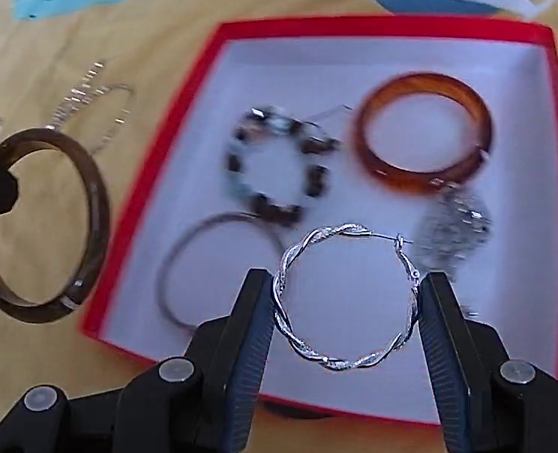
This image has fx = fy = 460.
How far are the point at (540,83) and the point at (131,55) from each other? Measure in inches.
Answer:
11.9 inches
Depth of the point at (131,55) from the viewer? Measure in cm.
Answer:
34.6 centimetres
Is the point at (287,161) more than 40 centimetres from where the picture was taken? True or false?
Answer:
false
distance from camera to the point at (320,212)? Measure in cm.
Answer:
23.1 centimetres
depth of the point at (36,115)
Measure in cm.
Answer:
35.1 centimetres
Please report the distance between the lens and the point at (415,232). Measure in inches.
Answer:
8.3 inches
